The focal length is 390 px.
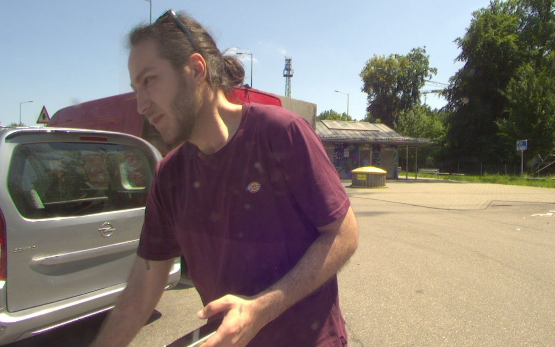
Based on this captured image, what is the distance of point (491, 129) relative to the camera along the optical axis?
48.5 metres

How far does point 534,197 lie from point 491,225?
8.93 metres

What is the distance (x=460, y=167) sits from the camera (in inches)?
2165

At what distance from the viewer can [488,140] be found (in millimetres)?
46958

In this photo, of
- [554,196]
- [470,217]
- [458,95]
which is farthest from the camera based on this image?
[458,95]

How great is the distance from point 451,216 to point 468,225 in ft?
5.71

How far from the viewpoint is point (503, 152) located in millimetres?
45796

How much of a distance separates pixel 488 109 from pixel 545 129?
1814 cm

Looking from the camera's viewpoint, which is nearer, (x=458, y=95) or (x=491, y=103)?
(x=491, y=103)

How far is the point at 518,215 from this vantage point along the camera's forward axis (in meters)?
10.9

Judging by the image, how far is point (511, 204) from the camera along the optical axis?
13.9 metres

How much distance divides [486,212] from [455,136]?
4289 cm

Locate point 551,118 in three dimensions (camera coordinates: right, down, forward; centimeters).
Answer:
(2118, -407, 2847)

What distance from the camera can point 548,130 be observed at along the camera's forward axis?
29.0 meters

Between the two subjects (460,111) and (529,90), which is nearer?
(529,90)

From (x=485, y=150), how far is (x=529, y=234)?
44004 mm

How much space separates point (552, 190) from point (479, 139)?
102ft

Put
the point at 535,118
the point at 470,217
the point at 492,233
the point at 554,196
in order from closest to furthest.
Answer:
the point at 492,233 → the point at 470,217 → the point at 554,196 → the point at 535,118

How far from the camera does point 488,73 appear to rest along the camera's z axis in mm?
49264

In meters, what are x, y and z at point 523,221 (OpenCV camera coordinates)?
(6.33, 1.20, 9.65)

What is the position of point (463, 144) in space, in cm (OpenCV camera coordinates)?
(2667, -394, 5421)

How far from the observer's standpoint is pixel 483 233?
817 centimetres

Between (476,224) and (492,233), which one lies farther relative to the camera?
(476,224)
